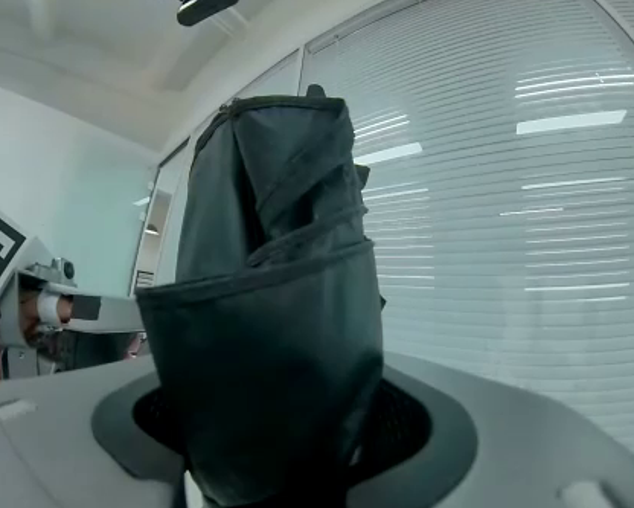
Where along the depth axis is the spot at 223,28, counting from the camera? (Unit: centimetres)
138.3 centimetres
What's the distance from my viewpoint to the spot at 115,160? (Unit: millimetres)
1773 millimetres
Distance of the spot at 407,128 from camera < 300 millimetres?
No
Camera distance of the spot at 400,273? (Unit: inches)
20.0 inches
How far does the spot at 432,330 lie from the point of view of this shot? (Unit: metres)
0.444 metres
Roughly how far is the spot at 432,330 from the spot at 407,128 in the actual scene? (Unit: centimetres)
50.0 centimetres
